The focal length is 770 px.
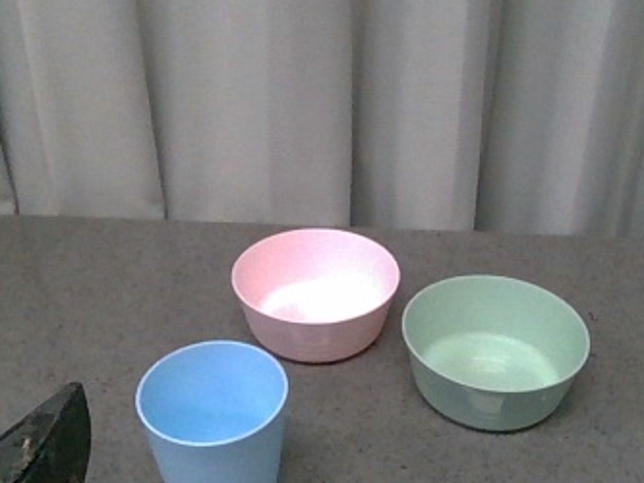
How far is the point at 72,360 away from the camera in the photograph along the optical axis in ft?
1.801

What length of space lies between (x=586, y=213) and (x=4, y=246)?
20.65 inches

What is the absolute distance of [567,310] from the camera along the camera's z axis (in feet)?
1.681

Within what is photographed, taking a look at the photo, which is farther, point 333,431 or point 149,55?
point 149,55

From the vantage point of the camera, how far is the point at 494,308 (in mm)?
549

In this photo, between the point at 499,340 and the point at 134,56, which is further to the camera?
the point at 134,56

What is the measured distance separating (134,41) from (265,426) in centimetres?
38.4

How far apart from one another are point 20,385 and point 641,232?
56.9 centimetres

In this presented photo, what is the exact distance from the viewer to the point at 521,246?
681mm

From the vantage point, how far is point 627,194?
727mm

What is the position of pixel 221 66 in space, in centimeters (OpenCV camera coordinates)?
(-8.3, -14.5, 63.6)

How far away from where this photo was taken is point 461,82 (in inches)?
24.73

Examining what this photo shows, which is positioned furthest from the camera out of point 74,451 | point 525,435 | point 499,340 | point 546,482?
point 499,340

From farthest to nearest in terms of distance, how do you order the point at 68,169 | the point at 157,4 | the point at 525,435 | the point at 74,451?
the point at 68,169, the point at 157,4, the point at 525,435, the point at 74,451

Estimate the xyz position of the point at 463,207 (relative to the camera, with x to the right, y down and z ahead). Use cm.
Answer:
(12.8, -3.1, 69.8)

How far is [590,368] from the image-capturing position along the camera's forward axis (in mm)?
535

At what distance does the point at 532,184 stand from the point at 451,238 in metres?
0.093

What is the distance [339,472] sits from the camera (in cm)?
45.7

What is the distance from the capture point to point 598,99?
0.637 m

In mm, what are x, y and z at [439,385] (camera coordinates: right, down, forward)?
(72, 87, 469)

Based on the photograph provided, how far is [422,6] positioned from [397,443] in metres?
0.336

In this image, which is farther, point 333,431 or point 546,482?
point 333,431

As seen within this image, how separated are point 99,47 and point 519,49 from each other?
34.9cm
